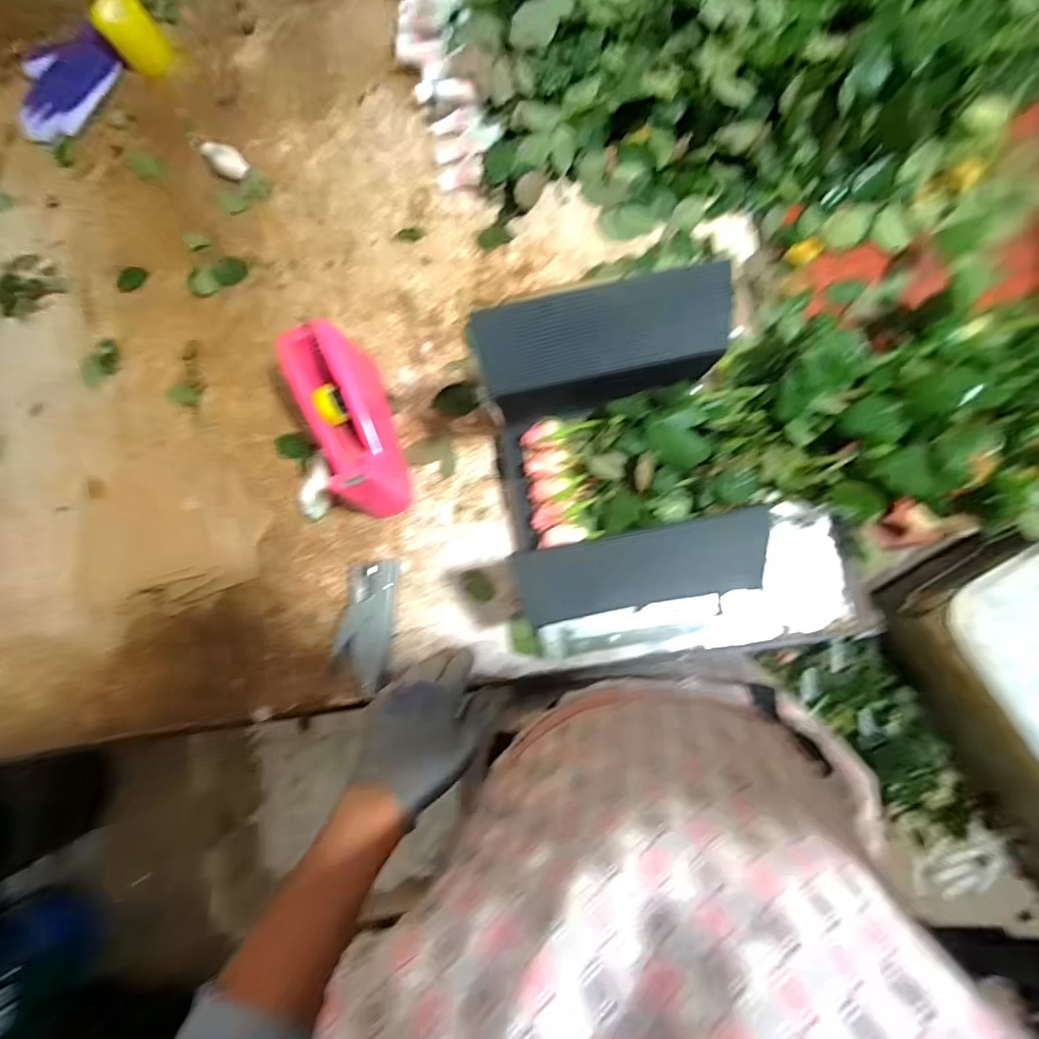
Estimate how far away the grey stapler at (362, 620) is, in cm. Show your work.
Opposite edges: (378, 561), (364, 696)
Physical size ≈ 15.3 cm
Size in pixels = √((378 − 364)² + (696 − 561)²) = 136 px
Focal length ≈ 500 px
Distance from the camera = focal length × physical size / size in pixels = 500 × 15.3 / 136 = 56.2 cm
